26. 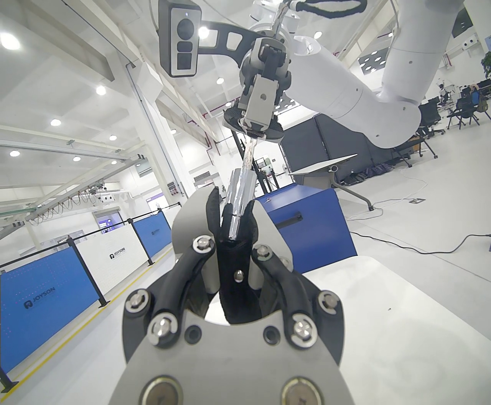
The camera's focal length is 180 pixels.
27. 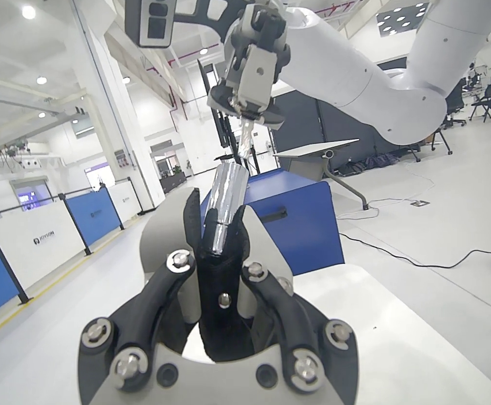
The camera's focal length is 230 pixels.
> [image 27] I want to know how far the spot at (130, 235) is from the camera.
4.36 metres
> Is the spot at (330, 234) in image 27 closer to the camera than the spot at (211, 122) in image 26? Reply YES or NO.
YES
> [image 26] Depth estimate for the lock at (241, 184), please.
0.13 metres
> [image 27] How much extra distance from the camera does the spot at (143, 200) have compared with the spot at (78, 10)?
2.34 metres
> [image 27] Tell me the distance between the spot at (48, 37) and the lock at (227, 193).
6.20 metres
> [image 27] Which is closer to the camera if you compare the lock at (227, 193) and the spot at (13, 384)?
The lock at (227, 193)
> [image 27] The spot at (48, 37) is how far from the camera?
3.91 metres
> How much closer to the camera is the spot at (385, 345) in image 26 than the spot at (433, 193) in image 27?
2.15 metres
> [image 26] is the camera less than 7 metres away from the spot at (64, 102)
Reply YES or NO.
YES
